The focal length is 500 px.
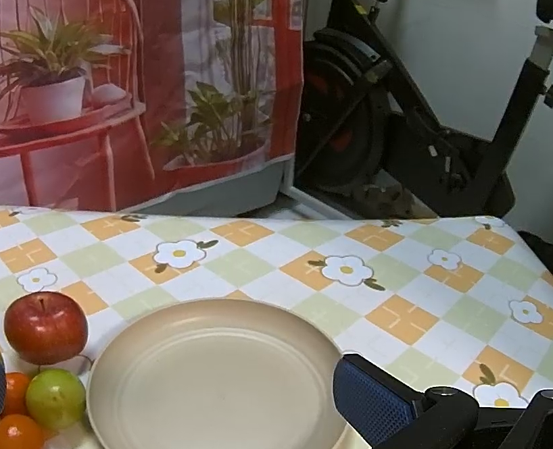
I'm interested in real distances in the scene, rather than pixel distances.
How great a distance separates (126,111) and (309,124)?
2.110 ft

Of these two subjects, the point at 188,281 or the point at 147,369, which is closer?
the point at 147,369

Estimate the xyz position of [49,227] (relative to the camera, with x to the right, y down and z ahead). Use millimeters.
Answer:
(-274, 2, 567)

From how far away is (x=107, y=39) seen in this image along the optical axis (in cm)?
96.4

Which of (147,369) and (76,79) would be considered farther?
(76,79)

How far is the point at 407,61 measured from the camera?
1.546m

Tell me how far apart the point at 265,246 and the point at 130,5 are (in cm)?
69.3

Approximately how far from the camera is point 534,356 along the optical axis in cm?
42.6

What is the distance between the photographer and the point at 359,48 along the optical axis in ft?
4.365

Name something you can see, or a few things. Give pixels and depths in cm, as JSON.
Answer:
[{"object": "empty beige plate", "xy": [220, 398], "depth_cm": 36.8}, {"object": "checked tablecloth", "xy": [261, 256], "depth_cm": 54.5}]

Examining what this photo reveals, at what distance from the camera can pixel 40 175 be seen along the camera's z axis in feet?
3.202

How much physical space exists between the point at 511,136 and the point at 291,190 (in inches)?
28.08

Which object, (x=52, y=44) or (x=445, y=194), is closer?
(x=52, y=44)

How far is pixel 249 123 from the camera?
1.339 meters

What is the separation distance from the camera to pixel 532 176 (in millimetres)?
1360

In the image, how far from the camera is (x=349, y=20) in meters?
1.337

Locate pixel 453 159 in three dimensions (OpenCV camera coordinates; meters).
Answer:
(0.439, -0.157, 1.180)

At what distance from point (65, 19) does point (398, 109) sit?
912 mm
